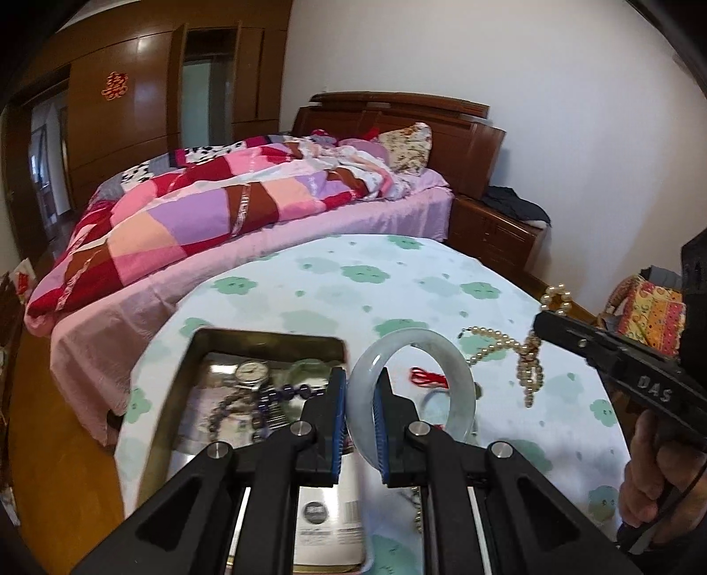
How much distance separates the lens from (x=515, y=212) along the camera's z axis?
4.067ft

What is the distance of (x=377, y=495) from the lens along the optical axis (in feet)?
0.571

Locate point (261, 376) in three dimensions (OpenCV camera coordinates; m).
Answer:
(-0.086, 0.065, 0.231)

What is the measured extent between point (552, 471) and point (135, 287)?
2.905ft

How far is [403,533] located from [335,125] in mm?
2509

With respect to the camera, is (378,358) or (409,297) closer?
(378,358)

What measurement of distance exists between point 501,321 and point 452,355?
0.270 metres

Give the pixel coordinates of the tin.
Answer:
(177, 389)

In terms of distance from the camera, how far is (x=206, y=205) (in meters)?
0.698

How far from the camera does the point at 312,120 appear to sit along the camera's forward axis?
2154 mm

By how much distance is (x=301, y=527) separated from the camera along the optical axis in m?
0.144

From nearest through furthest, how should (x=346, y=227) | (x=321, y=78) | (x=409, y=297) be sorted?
(x=409, y=297)
(x=346, y=227)
(x=321, y=78)

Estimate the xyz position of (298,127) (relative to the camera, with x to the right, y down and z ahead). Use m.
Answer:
(-0.590, -1.793, 2.285)

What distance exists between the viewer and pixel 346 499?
0.167 m

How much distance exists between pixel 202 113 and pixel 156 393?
4060 mm

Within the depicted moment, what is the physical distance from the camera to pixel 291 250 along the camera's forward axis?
1.426 feet

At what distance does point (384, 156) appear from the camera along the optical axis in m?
1.406

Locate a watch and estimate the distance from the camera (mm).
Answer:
(251, 373), 233 mm

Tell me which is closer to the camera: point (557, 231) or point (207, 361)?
point (207, 361)

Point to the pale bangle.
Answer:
(460, 376)
